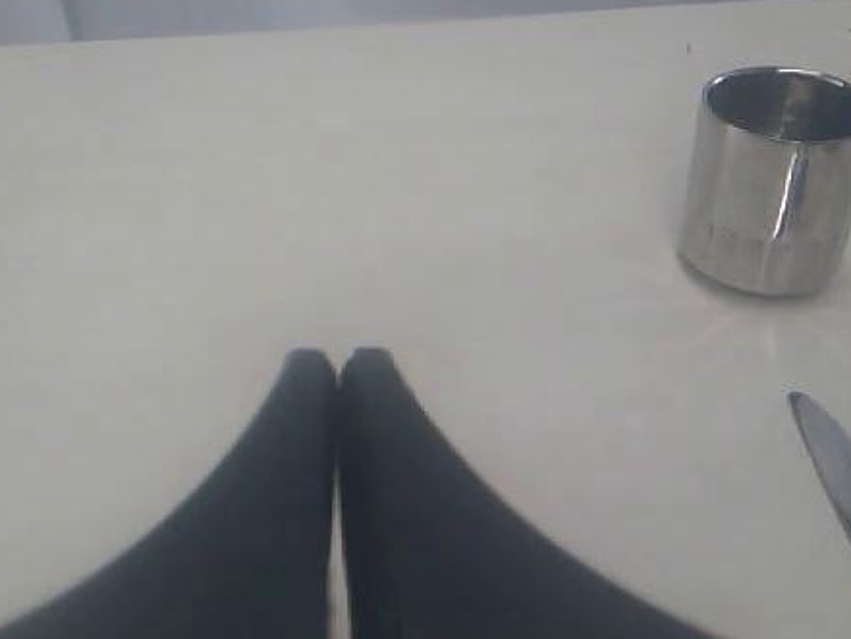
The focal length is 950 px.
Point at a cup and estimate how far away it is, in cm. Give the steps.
Position in the image: (761, 246)
Opposite edges: (753, 293), (798, 69)
Apparent size = sqrt((798 - 753)^2 + (293 - 69)^2) = 228 px
Actual size: about 10.1 cm
Distance = focal length * actual size / apparent size = 950 * 10.1 / 228 = 42.1 cm
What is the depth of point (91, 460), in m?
0.360
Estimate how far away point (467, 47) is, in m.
0.656
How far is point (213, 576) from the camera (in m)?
0.066
